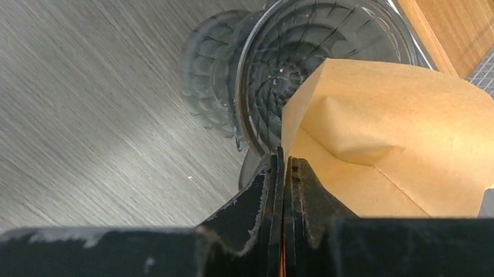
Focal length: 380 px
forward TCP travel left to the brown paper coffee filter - 21 mm
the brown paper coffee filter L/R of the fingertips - right
